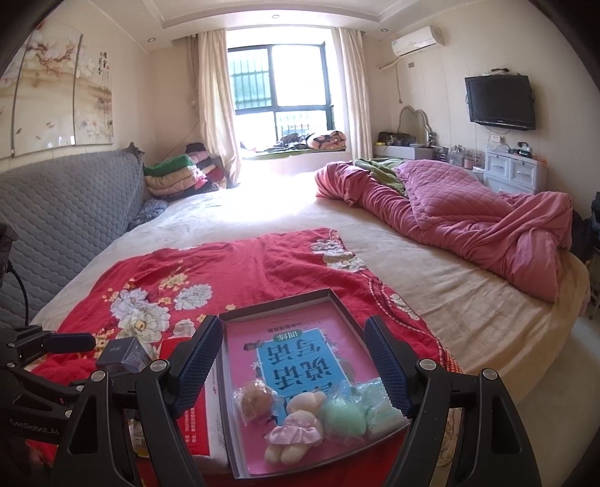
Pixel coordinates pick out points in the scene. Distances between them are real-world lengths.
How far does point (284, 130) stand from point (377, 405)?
3838mm

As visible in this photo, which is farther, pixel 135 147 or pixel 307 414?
pixel 135 147

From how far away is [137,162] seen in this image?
60.36 inches

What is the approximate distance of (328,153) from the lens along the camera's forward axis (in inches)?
115.34

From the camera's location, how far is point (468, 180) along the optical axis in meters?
0.744

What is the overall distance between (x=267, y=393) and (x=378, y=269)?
0.418 meters

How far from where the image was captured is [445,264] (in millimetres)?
526

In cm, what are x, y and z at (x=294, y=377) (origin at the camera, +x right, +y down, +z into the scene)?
(-0.2, 17.8, 30.7)

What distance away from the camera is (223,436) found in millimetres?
195

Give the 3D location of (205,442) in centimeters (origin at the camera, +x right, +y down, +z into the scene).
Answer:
(-8.7, 18.0, 15.6)

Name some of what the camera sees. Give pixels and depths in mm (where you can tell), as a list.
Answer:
- shallow grey box [339,304]: 418 mm
- pink dress [296,430]: 193 mm
- dark small box [124,354]: 273 mm
- grey padded headboard [63,202]
- green sponge [345,416]: 208 mm

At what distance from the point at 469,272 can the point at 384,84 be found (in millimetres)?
3434

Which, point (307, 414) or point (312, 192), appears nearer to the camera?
point (307, 414)

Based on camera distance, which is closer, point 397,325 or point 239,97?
point 397,325

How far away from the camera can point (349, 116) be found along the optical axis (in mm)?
2644

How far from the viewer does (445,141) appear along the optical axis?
2.061 metres

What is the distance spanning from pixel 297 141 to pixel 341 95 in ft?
3.220

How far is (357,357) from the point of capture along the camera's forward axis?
32.8 cm
